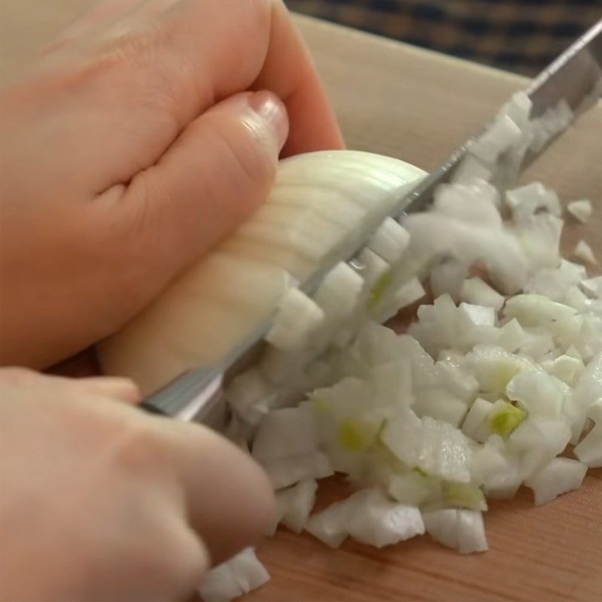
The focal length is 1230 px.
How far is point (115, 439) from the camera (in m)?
0.231
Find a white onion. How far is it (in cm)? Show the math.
Pixel: (457, 529)
Edges: (422, 515), (486, 539)
Size in the image = √((486 - 422)² + (539 - 515)²) = 68 px
Real size ≈ 1.6 cm
Depth = focal length · real size / size in the image = 1230 · 1.6 / 68 = 28.9 cm
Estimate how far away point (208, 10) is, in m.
0.314
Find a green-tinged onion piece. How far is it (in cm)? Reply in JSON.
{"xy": [506, 419], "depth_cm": 29.4}
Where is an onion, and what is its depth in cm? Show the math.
Pixel: (556, 478)
Edges: (533, 491), (585, 464)
Size in the image = √((585 - 533)² + (491 - 464)²) = 59 px
Real size ≈ 1.4 cm
Depth = focal length · real size / size in the image = 1230 · 1.4 / 59 = 29.2 cm
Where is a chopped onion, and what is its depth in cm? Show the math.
Pixel: (367, 521)
Edges: (308, 524), (421, 519)
Size in the image = √((421 - 308)² + (524 - 519)²) = 113 px
Real size ≈ 2.6 cm
Depth = focal length · real size / size in the image = 1230 · 2.6 / 113 = 28.3 cm
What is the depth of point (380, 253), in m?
0.290
